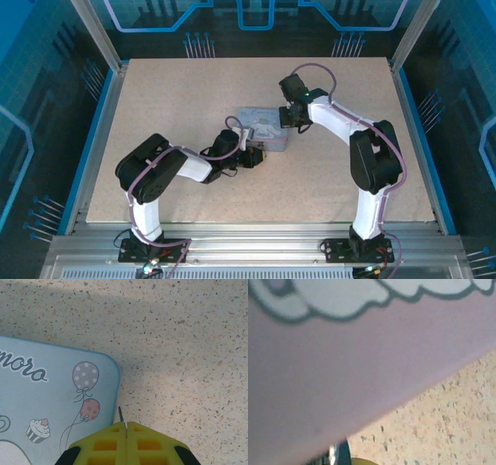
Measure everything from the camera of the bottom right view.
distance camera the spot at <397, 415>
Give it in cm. 15.8 centimetres
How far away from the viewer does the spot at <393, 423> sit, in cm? 15.5 centimetres
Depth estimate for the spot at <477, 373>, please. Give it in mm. 221 millimetres
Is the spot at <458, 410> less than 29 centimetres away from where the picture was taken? yes
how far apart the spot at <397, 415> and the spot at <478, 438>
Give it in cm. 6.7 centimetres
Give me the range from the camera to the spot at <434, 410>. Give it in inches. 7.1 inches
